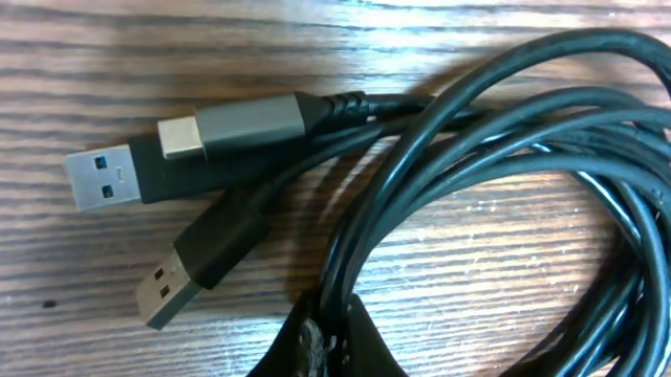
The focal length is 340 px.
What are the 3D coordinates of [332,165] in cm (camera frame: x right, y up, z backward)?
(-0.1, 0.6, -8.6)

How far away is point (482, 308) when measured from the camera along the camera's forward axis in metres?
0.107

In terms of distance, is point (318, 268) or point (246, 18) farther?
point (318, 268)

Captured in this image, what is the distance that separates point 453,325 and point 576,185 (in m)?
0.056

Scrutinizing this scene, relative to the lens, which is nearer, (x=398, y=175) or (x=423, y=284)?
(x=398, y=175)

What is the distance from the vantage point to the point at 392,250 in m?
0.096

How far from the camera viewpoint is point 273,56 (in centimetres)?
7.6

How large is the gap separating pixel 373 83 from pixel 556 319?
3.96 inches

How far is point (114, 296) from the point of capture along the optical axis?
0.288ft

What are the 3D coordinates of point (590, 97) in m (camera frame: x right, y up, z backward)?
(0.061, 0.022, -0.081)

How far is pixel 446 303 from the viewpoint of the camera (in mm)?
104

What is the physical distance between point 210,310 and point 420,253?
2.40 inches

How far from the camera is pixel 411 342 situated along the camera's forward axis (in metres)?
0.107

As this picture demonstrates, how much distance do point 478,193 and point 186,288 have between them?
0.079 m

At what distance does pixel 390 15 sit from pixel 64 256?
3.83 inches

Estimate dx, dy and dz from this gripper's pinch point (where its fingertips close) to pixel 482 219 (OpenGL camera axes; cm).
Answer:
(4.3, 2.5, -0.2)

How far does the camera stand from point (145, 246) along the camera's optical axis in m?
0.085

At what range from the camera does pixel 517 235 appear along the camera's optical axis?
0.101 metres

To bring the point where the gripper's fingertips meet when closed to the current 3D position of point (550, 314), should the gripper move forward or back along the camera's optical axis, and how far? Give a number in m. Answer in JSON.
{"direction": "forward", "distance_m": 0.017}

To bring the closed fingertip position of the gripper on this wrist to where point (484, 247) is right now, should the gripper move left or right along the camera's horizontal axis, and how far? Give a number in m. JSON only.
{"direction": "right", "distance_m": 0.045}

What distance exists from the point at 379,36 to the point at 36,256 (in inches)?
3.84

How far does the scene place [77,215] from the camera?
0.080 meters

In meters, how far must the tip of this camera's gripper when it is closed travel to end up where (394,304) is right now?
0.019

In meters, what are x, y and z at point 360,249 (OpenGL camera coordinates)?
(0.005, -0.014, -0.079)

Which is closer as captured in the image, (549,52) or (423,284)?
(549,52)
